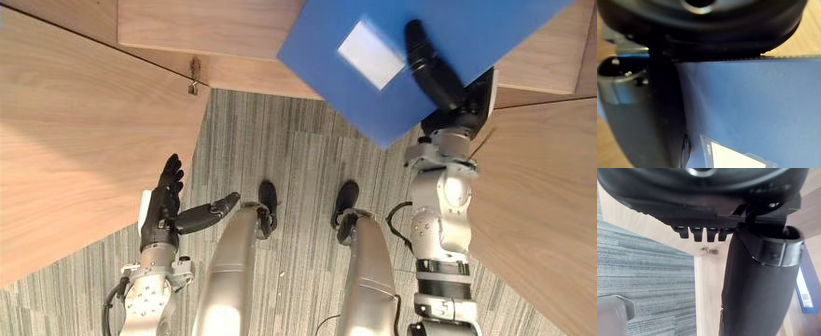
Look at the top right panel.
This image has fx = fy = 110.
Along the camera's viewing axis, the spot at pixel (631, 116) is 6.3 centimetres out.
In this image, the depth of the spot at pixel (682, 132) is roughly 9.2 centimetres.
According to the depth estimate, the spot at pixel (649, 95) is 6.4 centimetres from the camera.
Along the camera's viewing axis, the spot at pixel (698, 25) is 5.0 centimetres out.
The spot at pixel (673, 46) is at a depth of 6.3 centimetres.
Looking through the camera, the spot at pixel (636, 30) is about 5.3 centimetres away.
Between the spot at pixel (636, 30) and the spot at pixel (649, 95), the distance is 3.6 centimetres.
